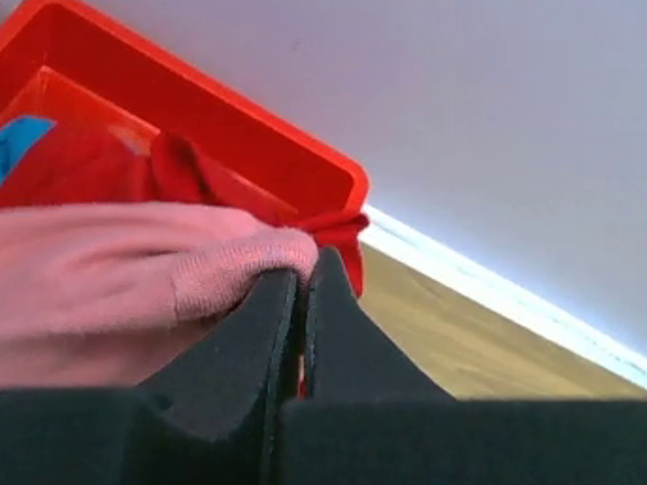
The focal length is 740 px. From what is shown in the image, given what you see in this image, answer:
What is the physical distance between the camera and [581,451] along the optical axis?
0.107 feet

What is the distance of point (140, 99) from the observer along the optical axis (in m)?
0.583

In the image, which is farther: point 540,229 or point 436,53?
point 540,229

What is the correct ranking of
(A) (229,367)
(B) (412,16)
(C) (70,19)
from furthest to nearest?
1. (C) (70,19)
2. (B) (412,16)
3. (A) (229,367)

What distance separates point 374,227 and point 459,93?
0.581 ft

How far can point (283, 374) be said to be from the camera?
0.086m

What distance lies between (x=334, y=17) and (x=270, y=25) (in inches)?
2.07

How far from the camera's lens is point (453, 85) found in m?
0.522

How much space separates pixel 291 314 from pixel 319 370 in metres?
0.024

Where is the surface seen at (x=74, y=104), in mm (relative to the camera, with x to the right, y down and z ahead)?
(-200, -111, 588)

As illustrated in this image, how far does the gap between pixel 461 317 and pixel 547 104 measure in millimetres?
229

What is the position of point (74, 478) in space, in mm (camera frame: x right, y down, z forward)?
(-11, 10, 33)

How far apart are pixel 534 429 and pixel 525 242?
63.6 centimetres

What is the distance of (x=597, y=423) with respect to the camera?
33mm

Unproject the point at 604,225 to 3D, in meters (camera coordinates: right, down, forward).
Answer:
(0.228, -0.014, 0.595)

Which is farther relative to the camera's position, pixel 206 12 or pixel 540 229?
pixel 540 229

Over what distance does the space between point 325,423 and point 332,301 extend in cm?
7.9

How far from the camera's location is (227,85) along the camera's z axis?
1.962ft

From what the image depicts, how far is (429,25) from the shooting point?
48.3 cm

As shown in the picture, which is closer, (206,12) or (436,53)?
(436,53)

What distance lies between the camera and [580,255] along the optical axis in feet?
2.092

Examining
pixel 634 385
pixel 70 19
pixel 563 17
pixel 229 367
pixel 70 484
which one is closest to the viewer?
pixel 70 484

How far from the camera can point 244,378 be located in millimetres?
84
